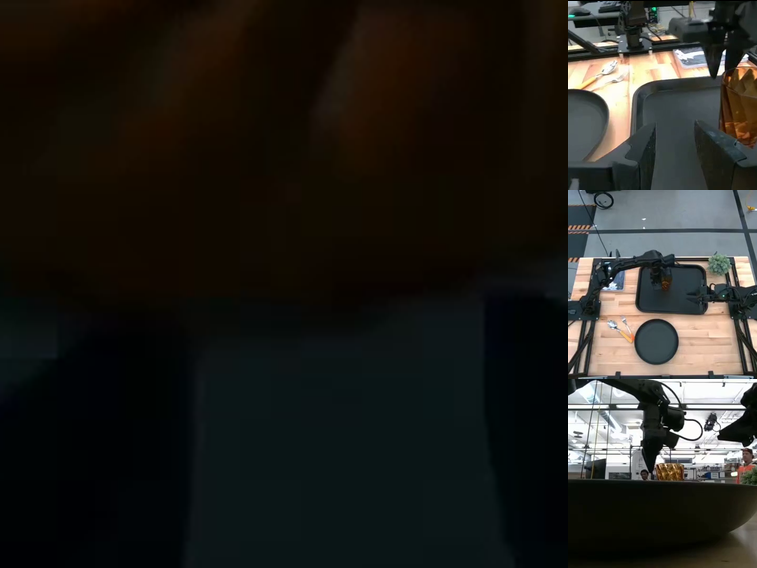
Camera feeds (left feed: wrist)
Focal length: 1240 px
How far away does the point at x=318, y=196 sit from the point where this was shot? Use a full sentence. The depth at the point at x=318, y=196 is 195 mm.
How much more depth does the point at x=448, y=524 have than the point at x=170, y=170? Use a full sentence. The camera's distance to the point at x=448, y=524 is greater than its distance to the point at x=170, y=170 by 35 mm.
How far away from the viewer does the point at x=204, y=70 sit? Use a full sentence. Seen from the camera, the point at x=204, y=70 lies at a depth of 183 mm.
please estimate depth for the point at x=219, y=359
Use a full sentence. The depth of the point at x=219, y=359 is 207 mm.
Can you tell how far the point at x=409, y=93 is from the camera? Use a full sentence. From the lens, the point at x=409, y=93 is about 188 mm away.
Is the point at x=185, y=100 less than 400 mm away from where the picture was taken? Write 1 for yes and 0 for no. 1
